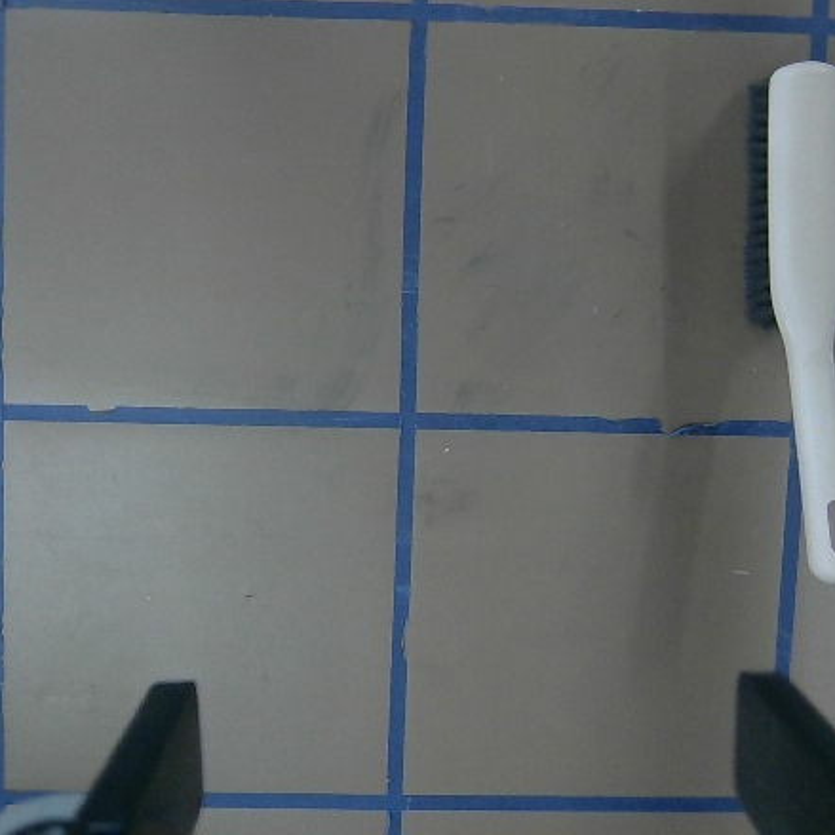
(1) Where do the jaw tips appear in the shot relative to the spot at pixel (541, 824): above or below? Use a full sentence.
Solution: In the shot, the jaw tips are above the spot at pixel (541, 824).
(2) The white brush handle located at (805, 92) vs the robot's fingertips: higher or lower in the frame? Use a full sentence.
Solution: In the frame, the white brush handle located at (805, 92) appears higher than the robot's fingertips.
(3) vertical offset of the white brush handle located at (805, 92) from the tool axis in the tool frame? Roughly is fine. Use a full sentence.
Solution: According to the wrist camera, the white brush handle located at (805, 92) sits relative to the claw's center line at 19 cm up.
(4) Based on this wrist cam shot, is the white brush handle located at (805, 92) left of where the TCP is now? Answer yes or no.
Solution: no
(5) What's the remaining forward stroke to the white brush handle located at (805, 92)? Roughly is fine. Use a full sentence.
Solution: The gripper's remaining advance to be level with the white brush handle located at (805, 92) is 34 cm.
